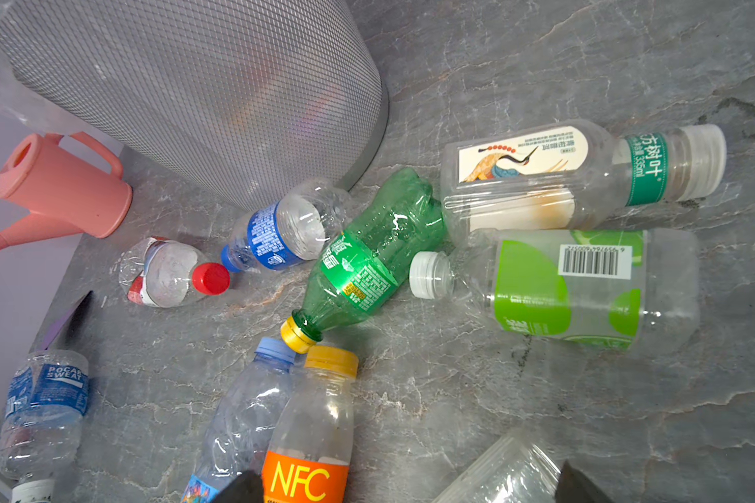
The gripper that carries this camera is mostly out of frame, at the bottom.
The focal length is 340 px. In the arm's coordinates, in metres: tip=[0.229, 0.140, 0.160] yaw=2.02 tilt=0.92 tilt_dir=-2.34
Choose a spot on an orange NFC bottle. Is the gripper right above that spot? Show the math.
Orange NFC bottle: pixel (303, 502)
Going straight down, the gripper lands at: (481, 466)
Error right in the picture ≈ -0.112 m
Error up in the picture ≈ -0.021 m
Picture right, in the arm's axes = (cos(yaw), sin(yaw)) = (cos(2.02), sin(2.02)) = (-0.434, 0.901)
Picture up, in the arm's axes = (-sin(yaw), cos(yaw)) = (-0.901, -0.434)
Move = error right × picture right + error up × picture up = -0.112 × (-0.434, 0.901) + (-0.021) × (-0.901, -0.434) = (0.068, -0.092) m
Goal = tip + move = (0.229, 0.140) + (0.068, -0.092) = (0.297, 0.048) m
Distance to move = √(0.068² + (-0.092)²) = 0.114 m
Lined up (within 0.02 m)? 0.114 ≥ 0.02, so no
